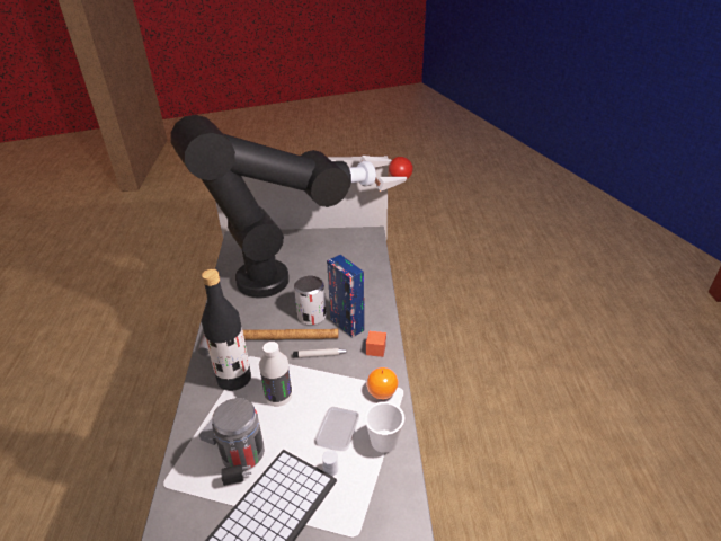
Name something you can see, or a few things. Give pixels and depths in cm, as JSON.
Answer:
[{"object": "block", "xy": [375, 344], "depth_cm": 126.6}, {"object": "cup", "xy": [384, 423], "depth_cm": 110.6}, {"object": "bottle", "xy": [275, 375], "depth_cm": 111.9}, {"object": "marker", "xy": [318, 353], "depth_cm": 128.6}]

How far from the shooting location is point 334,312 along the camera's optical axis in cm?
136.5

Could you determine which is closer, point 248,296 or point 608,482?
point 248,296

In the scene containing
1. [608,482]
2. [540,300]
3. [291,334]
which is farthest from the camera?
[540,300]

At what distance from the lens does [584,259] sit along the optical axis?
2.676 meters

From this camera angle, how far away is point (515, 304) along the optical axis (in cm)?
240.5

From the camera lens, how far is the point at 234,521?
963 mm

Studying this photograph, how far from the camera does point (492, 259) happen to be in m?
2.688

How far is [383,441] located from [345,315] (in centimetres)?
36.7

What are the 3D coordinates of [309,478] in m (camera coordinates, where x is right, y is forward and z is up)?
(-0.096, 1.023, -0.396)

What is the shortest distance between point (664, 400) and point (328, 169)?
1.576 m

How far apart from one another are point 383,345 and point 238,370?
332mm

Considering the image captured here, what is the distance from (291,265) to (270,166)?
0.383m

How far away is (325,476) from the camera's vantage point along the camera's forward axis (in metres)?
1.022

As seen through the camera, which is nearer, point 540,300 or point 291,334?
point 291,334

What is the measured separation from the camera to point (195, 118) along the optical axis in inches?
48.40

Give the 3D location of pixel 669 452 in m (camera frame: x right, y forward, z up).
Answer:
(1.079, 1.769, -0.636)

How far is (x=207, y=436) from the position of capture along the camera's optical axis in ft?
3.606
